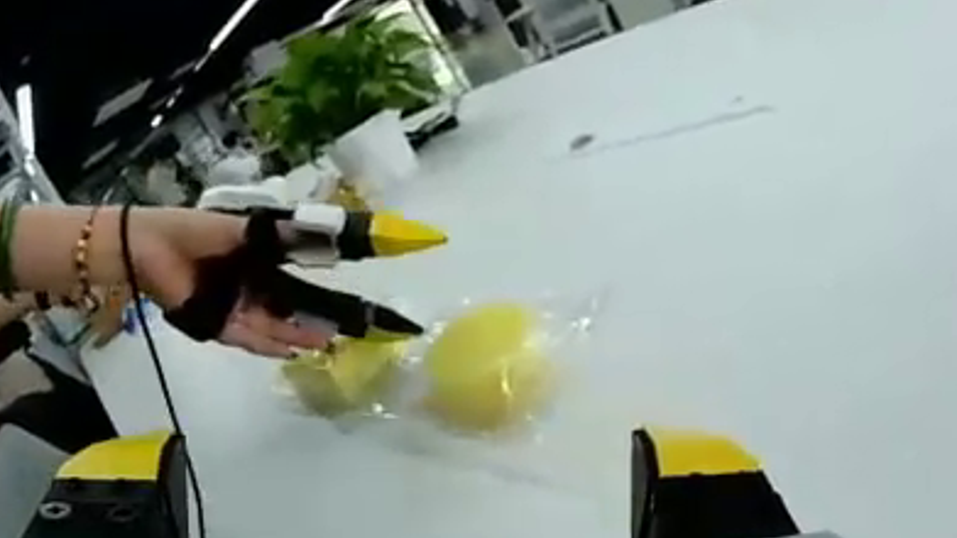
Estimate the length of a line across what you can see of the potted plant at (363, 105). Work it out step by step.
Actual size ~ 27.3 cm
Endpoints: (290, 46), (404, 138)
Size in pixels = sqrt((404 - 290)**2 + (138 - 46)**2) = 146 px
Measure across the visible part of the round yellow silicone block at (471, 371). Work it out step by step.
Actual size ~ 7.4 cm
Endpoints: (429, 381), (546, 354)
Size in pixels = sqrt((546 - 429)**2 + (381 - 354)**2) = 120 px
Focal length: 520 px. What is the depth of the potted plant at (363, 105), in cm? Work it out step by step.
Depth = focal length * actual size / size in pixels = 520 * 27.3 / 146 = 97.2 cm
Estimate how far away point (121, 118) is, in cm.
539.0
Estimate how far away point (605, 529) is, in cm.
18.9
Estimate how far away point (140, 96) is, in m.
5.30
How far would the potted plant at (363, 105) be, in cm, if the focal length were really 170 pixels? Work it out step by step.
Depth = focal length * actual size / size in pixels = 170 * 27.3 / 146 = 31.8 cm
